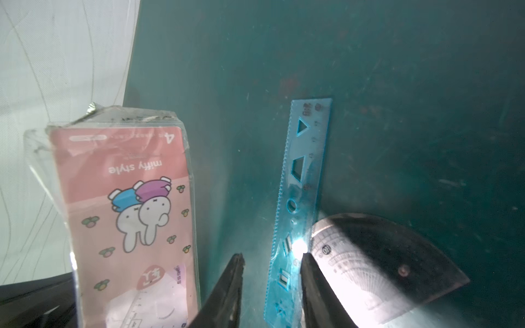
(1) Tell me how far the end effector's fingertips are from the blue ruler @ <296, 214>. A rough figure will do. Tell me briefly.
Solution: 5 cm in a straight line.
